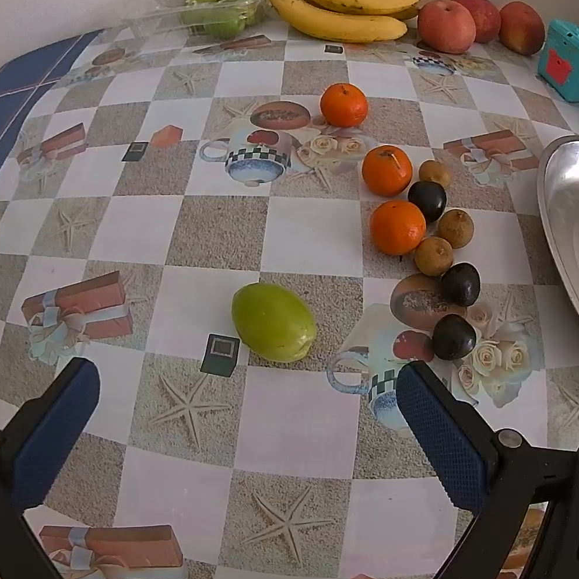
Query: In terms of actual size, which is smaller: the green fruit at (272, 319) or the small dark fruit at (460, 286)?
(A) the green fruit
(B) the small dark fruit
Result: (B) the small dark fruit
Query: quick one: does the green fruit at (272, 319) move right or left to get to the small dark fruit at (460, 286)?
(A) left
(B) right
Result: (B) right
